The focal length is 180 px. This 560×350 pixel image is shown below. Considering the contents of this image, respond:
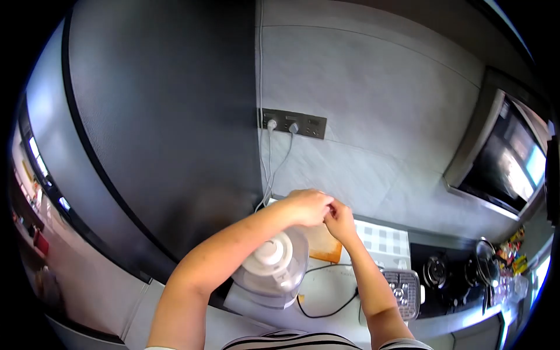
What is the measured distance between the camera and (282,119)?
0.638 meters

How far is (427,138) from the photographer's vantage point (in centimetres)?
48.4

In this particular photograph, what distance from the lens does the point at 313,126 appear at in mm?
619

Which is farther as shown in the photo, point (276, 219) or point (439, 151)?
point (439, 151)

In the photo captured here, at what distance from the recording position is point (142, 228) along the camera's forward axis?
25.7 centimetres

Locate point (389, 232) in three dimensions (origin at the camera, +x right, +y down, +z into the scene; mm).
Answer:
(550, 272, 818)

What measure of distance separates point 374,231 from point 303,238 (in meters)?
0.589

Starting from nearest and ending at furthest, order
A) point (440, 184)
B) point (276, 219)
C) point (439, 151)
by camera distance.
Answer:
point (276, 219) → point (439, 151) → point (440, 184)

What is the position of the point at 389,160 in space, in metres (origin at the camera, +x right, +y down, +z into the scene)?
(0.403, -0.083, 0.614)

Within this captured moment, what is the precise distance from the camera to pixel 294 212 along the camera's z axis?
0.299 meters

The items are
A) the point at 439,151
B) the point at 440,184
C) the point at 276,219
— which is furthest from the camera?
the point at 440,184

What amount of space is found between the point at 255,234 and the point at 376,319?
13.37 inches

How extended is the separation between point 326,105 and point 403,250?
2.606 feet

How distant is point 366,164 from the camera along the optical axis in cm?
66.1

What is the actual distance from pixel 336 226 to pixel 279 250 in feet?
0.471

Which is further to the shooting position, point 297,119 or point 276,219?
point 297,119

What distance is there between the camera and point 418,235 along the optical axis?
2.501 ft

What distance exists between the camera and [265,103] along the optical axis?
1.982 ft

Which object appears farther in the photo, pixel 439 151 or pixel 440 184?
pixel 440 184

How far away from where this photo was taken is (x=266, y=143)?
2.365 ft

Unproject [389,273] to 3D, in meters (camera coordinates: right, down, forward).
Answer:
(0.411, 0.368, 0.559)

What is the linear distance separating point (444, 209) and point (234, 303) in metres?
1.082

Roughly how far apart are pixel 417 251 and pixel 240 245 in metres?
0.956
